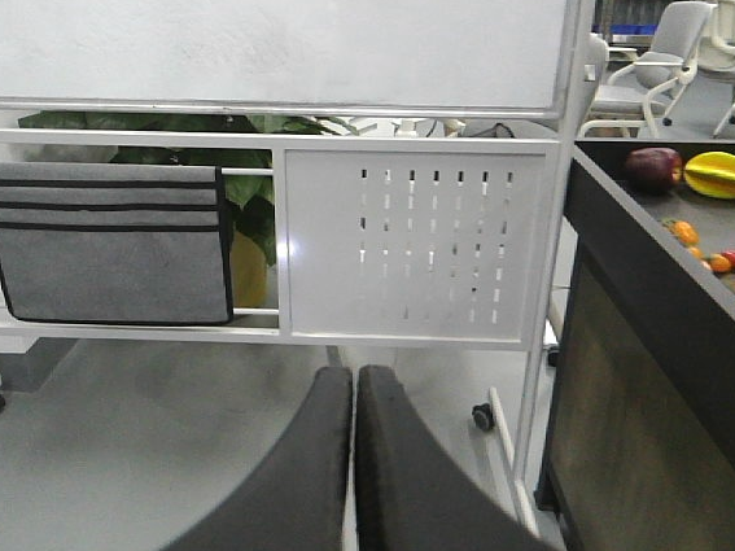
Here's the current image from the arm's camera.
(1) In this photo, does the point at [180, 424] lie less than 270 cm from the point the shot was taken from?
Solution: Yes.
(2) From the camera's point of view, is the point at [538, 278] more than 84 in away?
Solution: No.
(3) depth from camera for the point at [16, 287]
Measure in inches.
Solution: About 44.7 in.
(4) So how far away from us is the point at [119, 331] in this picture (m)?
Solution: About 1.159 m.
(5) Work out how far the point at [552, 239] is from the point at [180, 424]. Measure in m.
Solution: About 1.005 m.
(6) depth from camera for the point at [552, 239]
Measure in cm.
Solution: About 105.9 cm.
